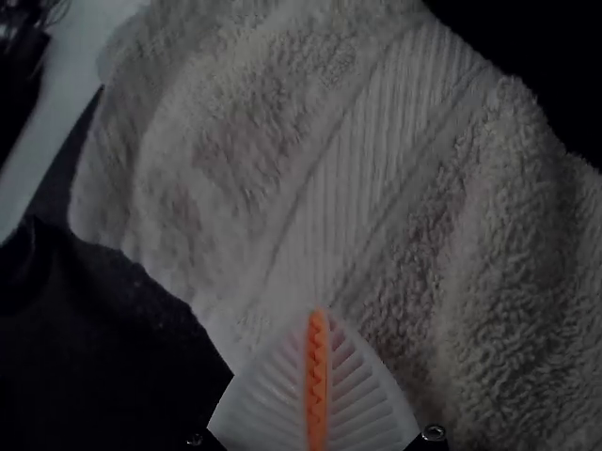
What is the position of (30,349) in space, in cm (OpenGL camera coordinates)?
(-18.8, -7.8, -29.6)

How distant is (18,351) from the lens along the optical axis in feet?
1.02

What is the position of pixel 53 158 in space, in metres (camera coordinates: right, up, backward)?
(-0.217, 0.066, -0.390)

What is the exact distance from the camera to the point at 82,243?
0.932 ft

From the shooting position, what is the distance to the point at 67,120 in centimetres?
40.0

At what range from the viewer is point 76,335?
0.835 ft

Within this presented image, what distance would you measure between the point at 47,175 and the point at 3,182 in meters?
0.17

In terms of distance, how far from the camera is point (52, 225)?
329mm

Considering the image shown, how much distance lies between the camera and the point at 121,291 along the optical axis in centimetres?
23.6

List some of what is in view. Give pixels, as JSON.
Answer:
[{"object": "terry towel", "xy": [235, 160]}]

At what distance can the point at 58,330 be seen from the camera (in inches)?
10.72

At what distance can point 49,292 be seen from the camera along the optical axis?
0.30m
